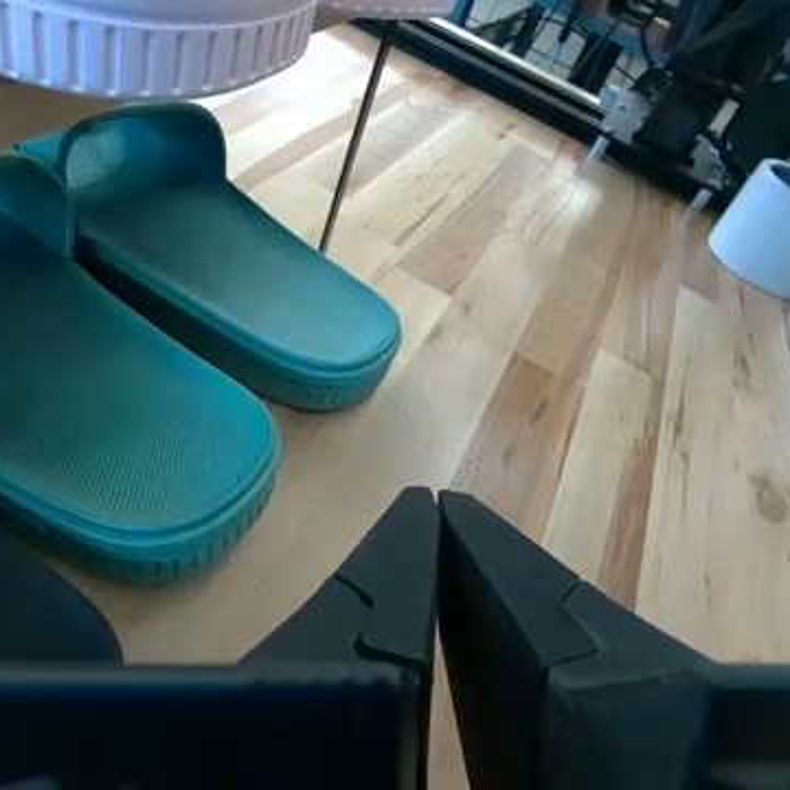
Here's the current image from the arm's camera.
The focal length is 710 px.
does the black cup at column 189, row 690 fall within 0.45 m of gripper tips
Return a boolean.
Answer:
Not in this picture
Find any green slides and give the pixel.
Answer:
column 93, row 330
